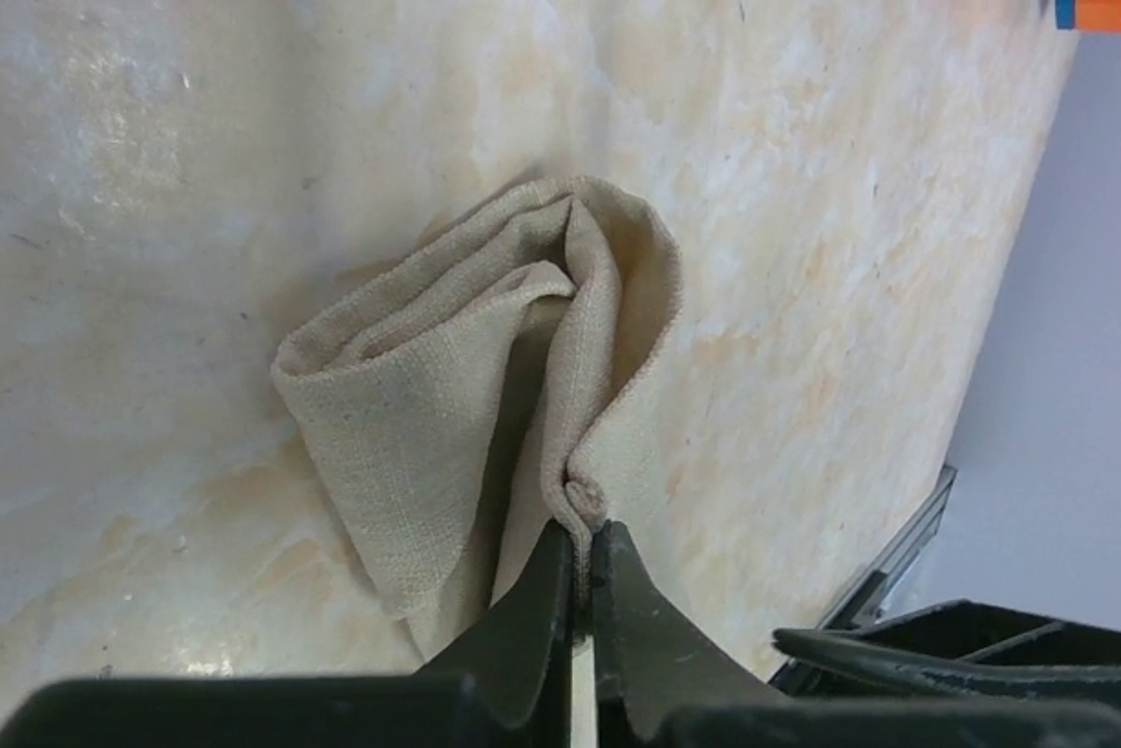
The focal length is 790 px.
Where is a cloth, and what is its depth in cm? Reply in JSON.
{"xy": [469, 383], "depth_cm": 14.6}
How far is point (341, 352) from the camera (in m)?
0.145
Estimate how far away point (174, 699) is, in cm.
3.3
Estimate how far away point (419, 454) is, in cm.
14.8
